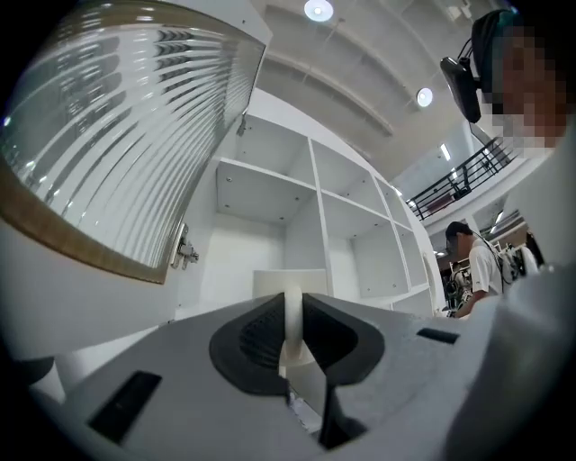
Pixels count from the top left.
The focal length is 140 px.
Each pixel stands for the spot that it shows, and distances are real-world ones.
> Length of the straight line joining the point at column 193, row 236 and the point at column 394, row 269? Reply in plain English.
The 3D distance between the point at column 193, row 236 and the point at column 394, row 269 comes to 67.0 centimeters.
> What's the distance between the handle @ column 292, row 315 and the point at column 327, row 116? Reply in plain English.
As the crow flies, the handle @ column 292, row 315 to the point at column 327, row 116 is 479.3 centimeters.
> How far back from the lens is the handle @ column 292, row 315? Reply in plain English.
Seen from the camera, the handle @ column 292, row 315 lies at a depth of 10.5 centimeters.
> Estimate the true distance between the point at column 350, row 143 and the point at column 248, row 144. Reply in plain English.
Straight-line distance, the point at column 350, row 143 to the point at column 248, row 144: 495.6 centimeters.
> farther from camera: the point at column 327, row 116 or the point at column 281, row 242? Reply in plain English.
Comparing the point at column 281, row 242 and the point at column 327, row 116, the more distant object is the point at column 327, row 116.
